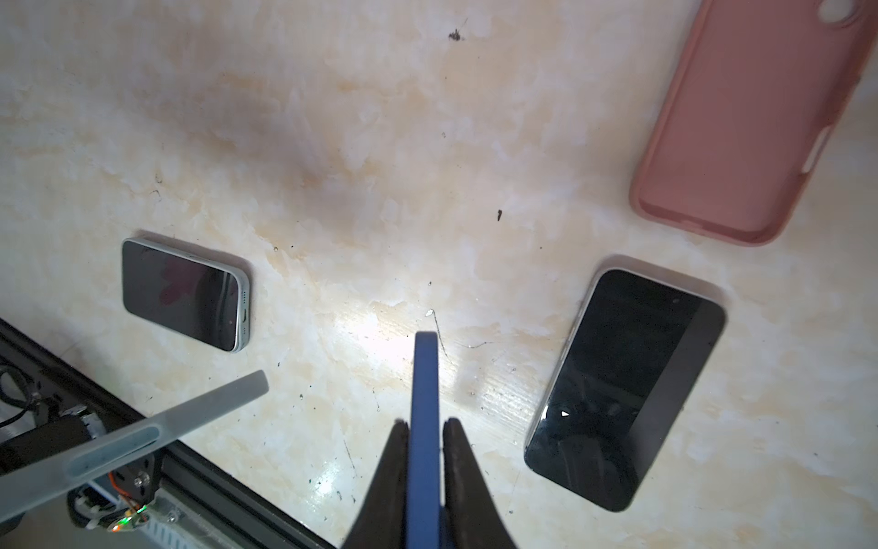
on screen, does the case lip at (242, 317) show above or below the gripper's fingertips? Above.
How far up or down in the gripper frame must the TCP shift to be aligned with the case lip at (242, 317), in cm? 7.4 cm down.
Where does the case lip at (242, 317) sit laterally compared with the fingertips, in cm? 16.8 cm left.
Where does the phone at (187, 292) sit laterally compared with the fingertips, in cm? 22.3 cm left.
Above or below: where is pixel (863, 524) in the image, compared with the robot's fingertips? Below.
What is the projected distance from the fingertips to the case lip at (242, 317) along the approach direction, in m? 0.162 m.
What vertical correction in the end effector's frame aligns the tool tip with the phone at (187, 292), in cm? 6.0 cm down.
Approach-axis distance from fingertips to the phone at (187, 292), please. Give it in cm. 17.7 cm.
